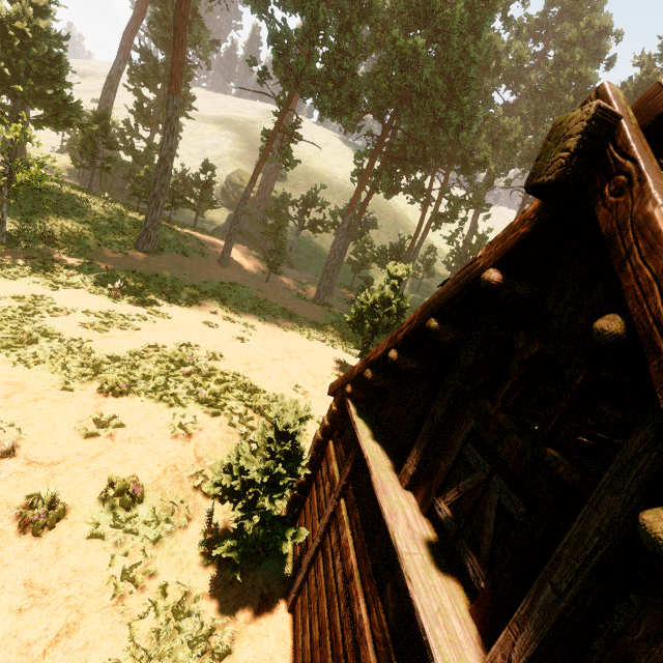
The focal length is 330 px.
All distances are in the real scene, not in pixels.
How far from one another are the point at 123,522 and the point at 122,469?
1.11 m

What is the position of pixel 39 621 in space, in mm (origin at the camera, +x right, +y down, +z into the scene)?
(-3962, 3934, 4504)

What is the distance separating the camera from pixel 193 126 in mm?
64125

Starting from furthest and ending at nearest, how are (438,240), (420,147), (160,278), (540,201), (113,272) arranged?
(438,240)
(420,147)
(160,278)
(113,272)
(540,201)

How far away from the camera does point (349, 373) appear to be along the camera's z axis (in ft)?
21.9

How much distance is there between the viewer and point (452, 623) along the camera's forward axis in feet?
9.18

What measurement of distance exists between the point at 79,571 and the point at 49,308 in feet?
32.2

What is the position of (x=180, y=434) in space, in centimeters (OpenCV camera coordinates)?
(-356, 244, 784)

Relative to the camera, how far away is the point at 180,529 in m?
6.43

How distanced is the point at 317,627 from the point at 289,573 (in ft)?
6.93

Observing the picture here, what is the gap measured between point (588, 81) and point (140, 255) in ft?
137

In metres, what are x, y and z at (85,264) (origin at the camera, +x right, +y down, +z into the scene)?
(-12.43, -3.38, 16.75)

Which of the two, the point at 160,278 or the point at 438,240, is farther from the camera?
the point at 438,240

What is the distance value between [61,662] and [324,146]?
88.4 m

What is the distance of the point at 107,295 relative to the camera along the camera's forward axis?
14898mm

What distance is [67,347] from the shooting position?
31.4 ft

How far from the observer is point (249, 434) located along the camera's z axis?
899 centimetres

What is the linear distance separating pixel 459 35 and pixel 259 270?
21907 mm

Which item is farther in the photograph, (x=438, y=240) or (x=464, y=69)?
(x=438, y=240)

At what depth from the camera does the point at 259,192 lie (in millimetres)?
37312

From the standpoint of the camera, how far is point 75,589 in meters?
4.91

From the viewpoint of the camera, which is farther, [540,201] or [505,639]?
[540,201]

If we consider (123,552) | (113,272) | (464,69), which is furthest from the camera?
(464,69)
